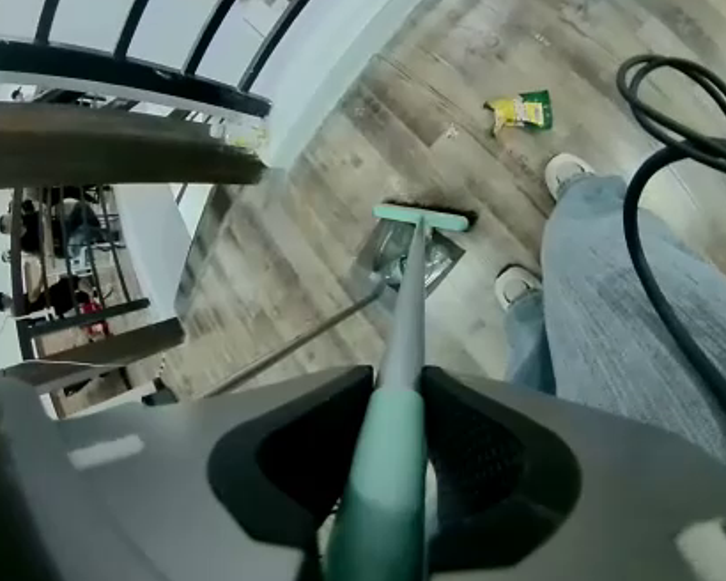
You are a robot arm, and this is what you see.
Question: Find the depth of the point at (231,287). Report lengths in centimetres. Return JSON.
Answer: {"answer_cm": 130.3}

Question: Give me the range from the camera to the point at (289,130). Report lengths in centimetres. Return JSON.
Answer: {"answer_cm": 75.8}

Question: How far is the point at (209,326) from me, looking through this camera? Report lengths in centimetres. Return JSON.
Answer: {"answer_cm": 154.5}

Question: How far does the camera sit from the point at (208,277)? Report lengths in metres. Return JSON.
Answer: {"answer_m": 1.412}

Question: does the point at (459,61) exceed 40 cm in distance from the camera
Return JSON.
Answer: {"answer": true}

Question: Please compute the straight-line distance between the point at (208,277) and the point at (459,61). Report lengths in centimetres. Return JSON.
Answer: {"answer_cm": 151.7}

